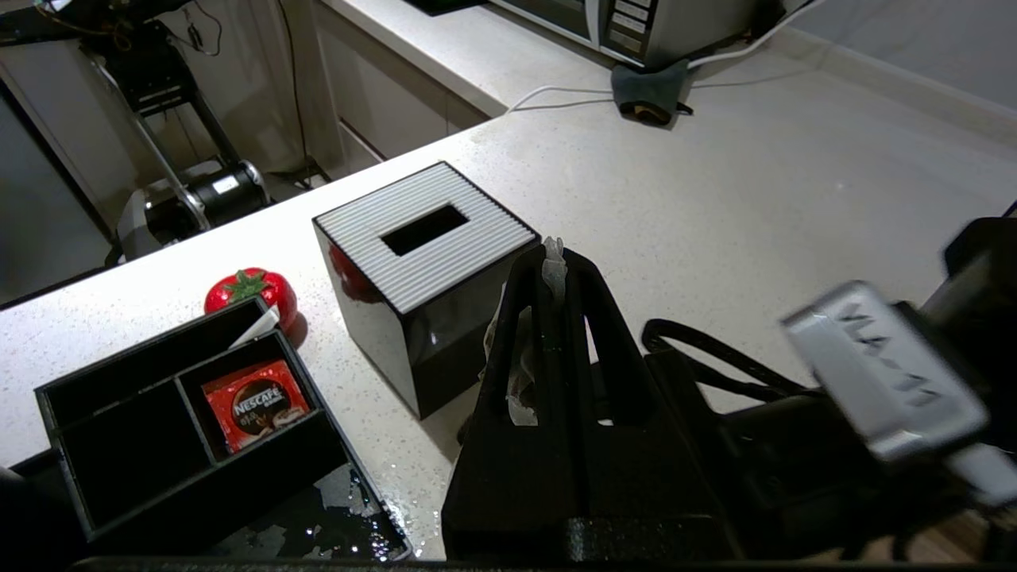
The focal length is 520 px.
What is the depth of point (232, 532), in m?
0.40
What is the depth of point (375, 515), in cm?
40.9
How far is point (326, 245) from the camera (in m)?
0.41
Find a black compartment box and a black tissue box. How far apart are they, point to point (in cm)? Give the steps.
Black compartment box: pixel (164, 493), depth ≈ 35.1 cm
Black tissue box: pixel (422, 243), depth ≈ 43.1 cm
Gap across the image ≈ 24.2 cm
Depth gap = 43.1 - 35.1 = 8.0 cm
Straight-line distance = √(gap across the image² + depth gap²) = √(24.2² + 8.0²) = 25.5 cm
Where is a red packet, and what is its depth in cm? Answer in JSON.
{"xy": [256, 398], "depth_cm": 41.7}
